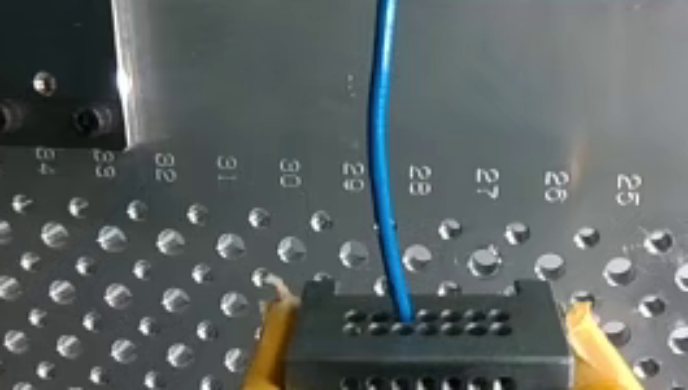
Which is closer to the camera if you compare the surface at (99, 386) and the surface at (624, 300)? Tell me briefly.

It looks like the surface at (624, 300) is nearer.

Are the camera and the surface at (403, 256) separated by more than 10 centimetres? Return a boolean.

True

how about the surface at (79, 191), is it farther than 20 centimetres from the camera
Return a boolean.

True

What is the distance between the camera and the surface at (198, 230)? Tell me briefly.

Approximately 25.2 centimetres.

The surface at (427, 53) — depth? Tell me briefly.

That's 22.0 centimetres.

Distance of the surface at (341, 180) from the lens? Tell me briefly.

About 23.6 centimetres from the camera.

